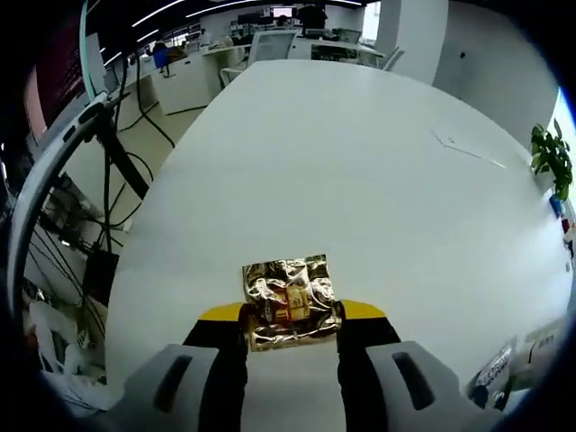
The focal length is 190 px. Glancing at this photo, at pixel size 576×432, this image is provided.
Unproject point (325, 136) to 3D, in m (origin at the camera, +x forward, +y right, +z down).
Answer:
(0.239, 0.045, -0.107)

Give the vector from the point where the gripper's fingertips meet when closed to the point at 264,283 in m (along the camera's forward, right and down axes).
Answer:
(0.005, -0.017, -0.002)

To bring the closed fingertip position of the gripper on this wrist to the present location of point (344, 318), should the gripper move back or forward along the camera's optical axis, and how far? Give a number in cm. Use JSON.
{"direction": "back", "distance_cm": 4.3}

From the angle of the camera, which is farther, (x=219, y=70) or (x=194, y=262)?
(x=219, y=70)

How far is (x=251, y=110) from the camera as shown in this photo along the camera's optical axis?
0.959 feet

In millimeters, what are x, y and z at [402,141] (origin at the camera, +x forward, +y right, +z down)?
(240, 170, -113)

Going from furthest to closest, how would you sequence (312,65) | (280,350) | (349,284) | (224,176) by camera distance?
(312,65) > (224,176) > (349,284) > (280,350)

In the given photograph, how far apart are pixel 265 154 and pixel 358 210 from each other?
125 mm

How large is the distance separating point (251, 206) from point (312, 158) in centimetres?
9.2

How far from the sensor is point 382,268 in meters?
0.139

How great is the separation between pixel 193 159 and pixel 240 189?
0.318 ft

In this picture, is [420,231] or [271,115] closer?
[420,231]

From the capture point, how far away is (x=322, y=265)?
0.137 meters

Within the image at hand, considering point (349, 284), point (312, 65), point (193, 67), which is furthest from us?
point (193, 67)

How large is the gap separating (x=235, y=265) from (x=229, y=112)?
0.925 ft

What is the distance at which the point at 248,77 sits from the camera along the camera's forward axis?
429 millimetres

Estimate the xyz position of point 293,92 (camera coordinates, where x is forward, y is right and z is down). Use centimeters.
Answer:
(33.7, 0.4, -25.7)

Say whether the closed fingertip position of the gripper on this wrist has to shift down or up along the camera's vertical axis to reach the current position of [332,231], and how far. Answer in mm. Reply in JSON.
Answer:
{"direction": "up", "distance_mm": 37}

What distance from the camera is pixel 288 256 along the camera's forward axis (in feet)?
0.484

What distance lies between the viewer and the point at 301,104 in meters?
0.299

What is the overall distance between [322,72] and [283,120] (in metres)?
0.359

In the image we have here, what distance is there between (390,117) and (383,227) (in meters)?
0.251

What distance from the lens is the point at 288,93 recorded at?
13.22 inches

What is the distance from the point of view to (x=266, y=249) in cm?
15.1

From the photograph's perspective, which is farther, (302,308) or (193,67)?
(193,67)

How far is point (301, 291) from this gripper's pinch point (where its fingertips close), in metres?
0.010

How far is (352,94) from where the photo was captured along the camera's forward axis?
1.110 ft
